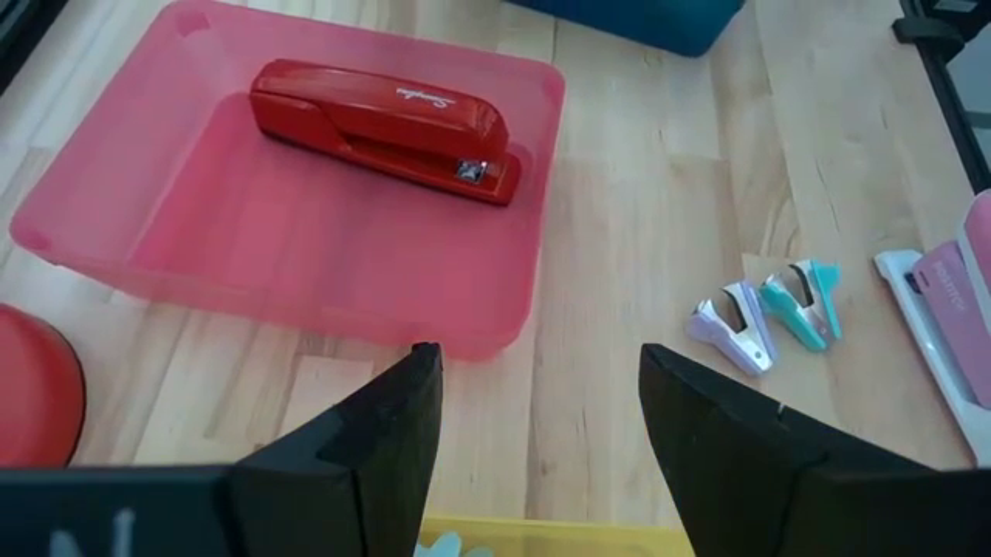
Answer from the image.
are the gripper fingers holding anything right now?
No, nothing between them.
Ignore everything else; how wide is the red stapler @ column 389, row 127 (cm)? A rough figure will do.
6cm
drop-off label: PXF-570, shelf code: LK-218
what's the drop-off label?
The drop-off label is PXF-570.
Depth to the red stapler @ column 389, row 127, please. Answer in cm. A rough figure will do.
31cm
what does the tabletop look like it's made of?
Light-colored wood
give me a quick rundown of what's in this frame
A wooden tabletop seen between two black gripper fingers, with a translucent pink bin holding a red stapler. To the right are two small staple removers, one lavender and one teal, and a pink and white stapler at the edge. Parts of a blue container, a yellow container and a rounded red object also show at the borders.
